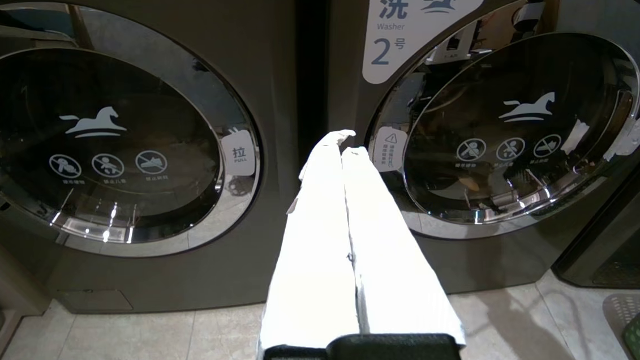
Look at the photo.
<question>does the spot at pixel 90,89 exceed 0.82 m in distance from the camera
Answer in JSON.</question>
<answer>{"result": false}</answer>
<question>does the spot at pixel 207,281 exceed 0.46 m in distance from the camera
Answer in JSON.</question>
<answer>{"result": true}</answer>
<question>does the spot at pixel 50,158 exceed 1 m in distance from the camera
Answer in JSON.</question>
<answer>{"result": false}</answer>
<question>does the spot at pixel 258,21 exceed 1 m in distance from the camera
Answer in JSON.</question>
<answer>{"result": false}</answer>
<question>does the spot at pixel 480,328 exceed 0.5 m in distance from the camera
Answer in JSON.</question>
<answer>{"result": true}</answer>
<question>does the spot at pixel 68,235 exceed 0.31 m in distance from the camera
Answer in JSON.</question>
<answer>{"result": true}</answer>
